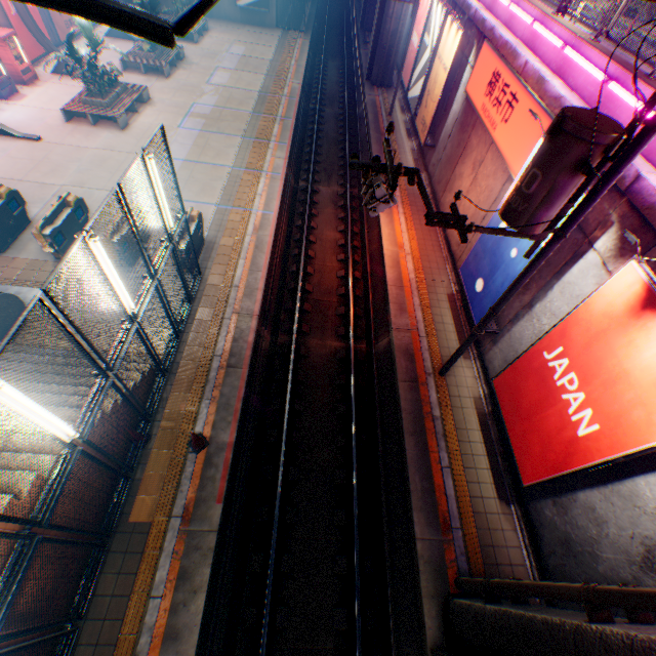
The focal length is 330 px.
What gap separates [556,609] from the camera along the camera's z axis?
17.3 ft

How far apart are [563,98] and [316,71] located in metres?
26.6

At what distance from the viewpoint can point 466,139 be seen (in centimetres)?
1303

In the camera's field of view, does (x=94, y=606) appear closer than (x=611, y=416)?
No

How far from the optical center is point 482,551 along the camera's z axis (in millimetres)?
7602

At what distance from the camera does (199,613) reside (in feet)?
21.0

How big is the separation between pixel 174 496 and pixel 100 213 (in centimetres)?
608

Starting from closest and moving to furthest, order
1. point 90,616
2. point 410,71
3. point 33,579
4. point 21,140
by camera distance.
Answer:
point 33,579
point 90,616
point 21,140
point 410,71

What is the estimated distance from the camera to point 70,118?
1585 centimetres

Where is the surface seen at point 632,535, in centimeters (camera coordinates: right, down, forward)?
(515, 351, 554)

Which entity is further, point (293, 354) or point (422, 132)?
point (422, 132)

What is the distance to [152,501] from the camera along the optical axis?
734cm

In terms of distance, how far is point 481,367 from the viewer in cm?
1045

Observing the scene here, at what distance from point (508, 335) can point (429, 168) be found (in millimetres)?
11310

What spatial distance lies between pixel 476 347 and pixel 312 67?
99.0 feet

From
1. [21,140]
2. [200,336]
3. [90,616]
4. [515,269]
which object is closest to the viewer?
[90,616]

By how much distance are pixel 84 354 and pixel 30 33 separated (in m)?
24.4

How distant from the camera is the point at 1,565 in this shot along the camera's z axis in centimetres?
452

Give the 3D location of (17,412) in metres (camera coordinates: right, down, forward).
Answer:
(-4.00, 1.09, 4.23)

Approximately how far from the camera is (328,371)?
11.2m

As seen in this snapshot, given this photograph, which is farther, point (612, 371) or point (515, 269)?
point (515, 269)

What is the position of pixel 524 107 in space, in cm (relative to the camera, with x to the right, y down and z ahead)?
(558, -628, 933)

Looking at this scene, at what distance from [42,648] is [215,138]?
61.7ft
